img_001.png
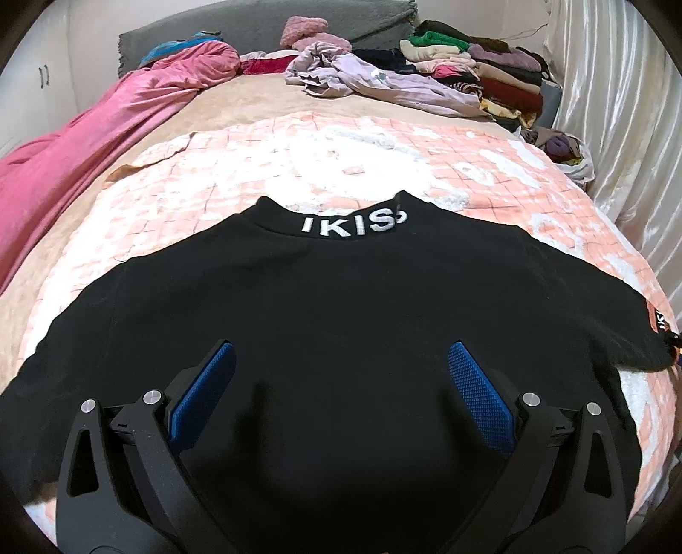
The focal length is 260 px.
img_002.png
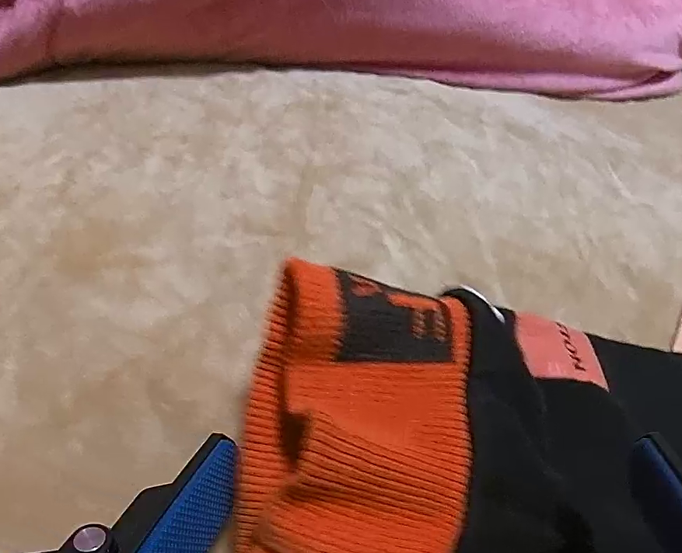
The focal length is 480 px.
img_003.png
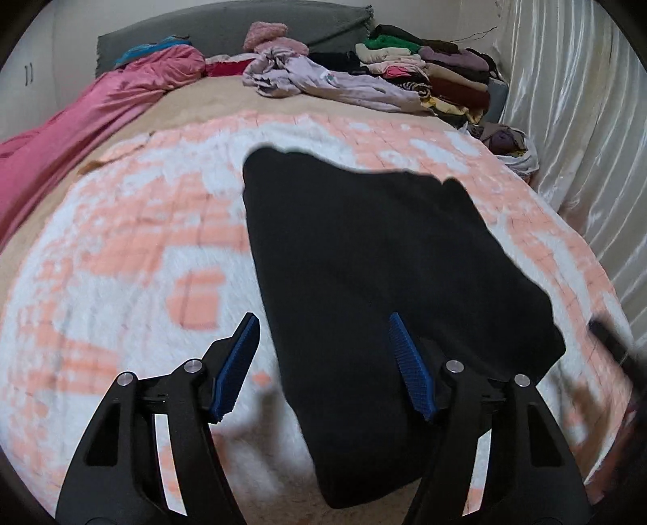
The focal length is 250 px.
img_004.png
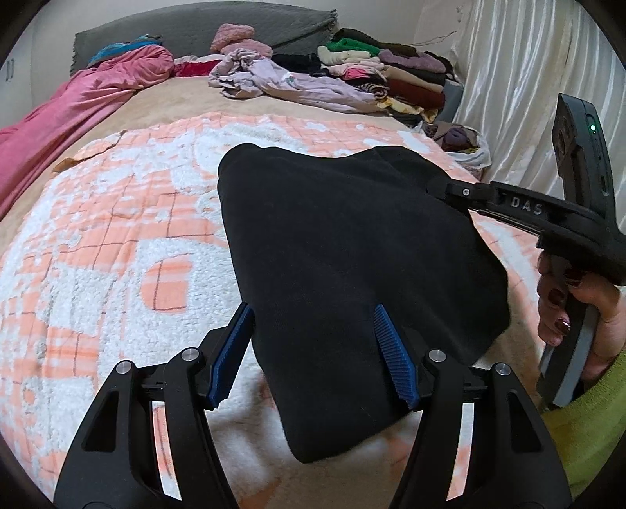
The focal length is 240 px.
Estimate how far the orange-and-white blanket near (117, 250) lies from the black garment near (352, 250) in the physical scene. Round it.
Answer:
22 cm
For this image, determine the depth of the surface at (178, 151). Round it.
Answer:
32 cm
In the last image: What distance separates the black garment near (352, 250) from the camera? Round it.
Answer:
15 cm
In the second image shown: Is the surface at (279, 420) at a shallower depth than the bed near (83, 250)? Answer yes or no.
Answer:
Yes
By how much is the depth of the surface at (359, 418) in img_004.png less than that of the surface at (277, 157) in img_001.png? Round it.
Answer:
23 cm
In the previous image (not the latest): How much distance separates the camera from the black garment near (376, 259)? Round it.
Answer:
18 cm
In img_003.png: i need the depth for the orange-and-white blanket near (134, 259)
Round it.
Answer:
18 cm
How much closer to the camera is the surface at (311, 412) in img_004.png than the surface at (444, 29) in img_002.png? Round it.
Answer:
22 cm
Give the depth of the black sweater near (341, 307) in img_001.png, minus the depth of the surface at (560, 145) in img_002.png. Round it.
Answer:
-15 cm
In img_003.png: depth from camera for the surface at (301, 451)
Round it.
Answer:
11 cm
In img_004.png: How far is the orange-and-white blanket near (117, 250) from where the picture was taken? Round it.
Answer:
18 cm
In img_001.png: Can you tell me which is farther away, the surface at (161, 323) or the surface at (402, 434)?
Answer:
The surface at (161, 323)
